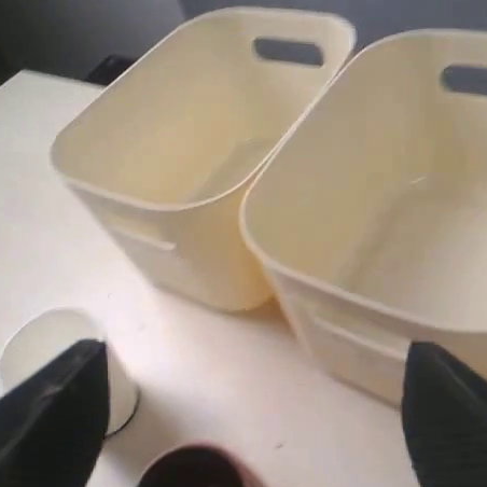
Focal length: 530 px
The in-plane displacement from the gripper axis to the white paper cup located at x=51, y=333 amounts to 15 cm left and 12 cm down.
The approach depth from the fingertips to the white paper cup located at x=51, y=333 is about 23 cm.
